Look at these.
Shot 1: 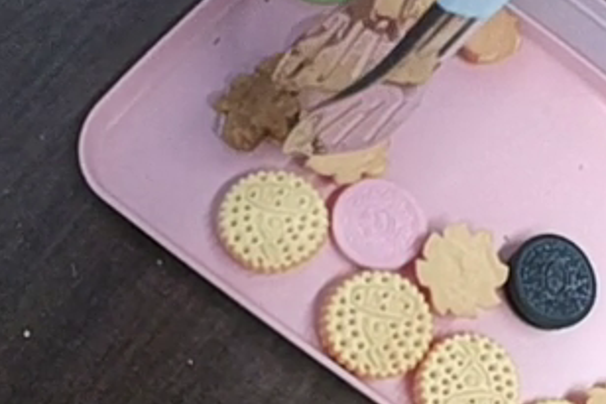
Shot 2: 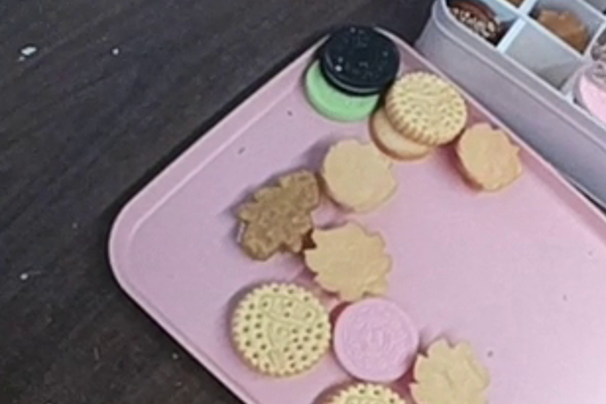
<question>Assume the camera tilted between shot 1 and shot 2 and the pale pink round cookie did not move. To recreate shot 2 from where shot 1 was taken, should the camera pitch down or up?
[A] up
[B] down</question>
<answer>A</answer>
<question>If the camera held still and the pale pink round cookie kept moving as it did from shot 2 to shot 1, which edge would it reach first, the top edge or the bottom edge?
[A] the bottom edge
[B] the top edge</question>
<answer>B</answer>
